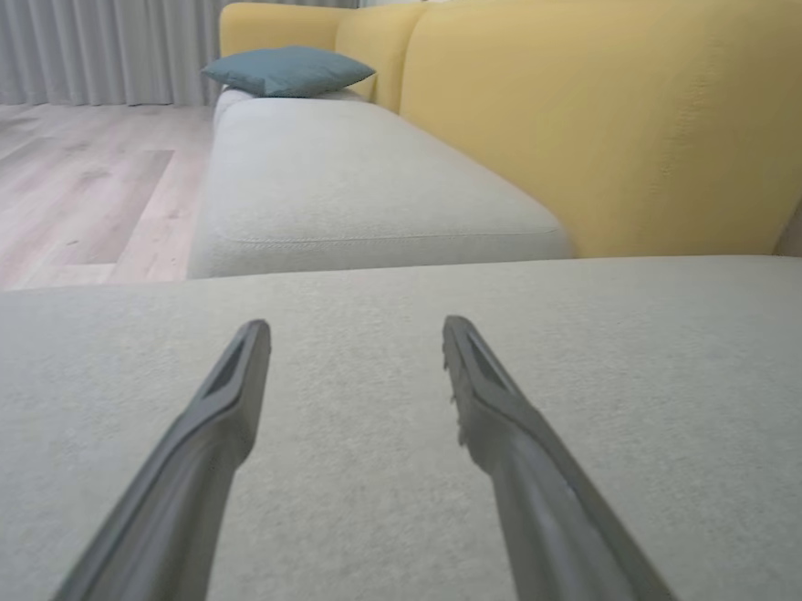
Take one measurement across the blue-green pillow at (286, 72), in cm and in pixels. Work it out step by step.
True span ≈ 65.2 cm
Edges: (202, 72), (374, 72)
Span in pixels = 374 - 202 = 172 px
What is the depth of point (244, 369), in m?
0.085
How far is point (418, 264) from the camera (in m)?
0.604
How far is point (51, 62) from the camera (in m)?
3.017
